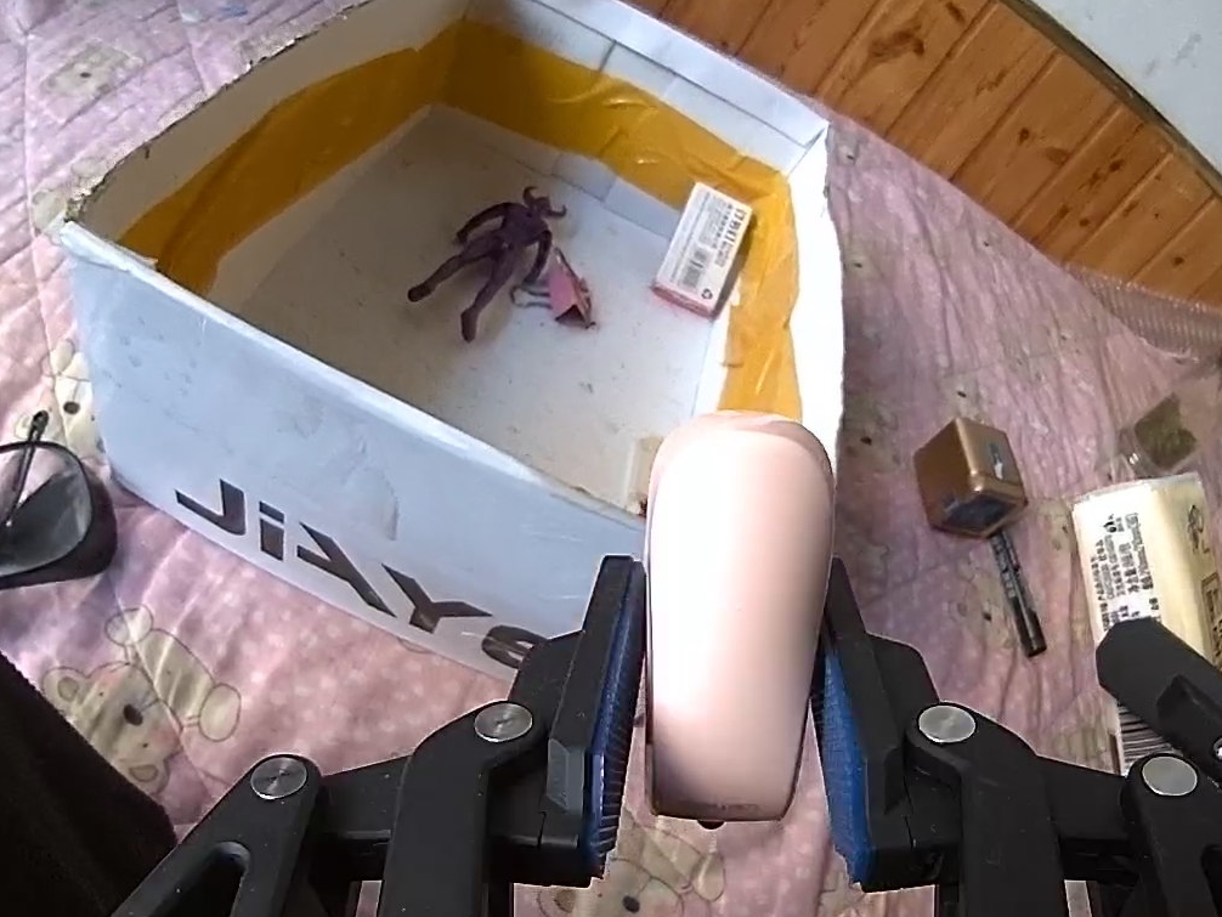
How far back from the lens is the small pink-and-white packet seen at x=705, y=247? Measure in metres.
about 0.426 m
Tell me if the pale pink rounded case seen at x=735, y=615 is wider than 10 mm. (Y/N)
Y
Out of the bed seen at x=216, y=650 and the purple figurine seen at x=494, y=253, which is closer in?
the bed
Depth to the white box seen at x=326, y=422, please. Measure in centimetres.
about 16.2 cm
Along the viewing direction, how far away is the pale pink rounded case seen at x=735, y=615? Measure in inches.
about 3.5 in
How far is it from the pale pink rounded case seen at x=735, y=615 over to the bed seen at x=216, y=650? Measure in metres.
about 0.209 m
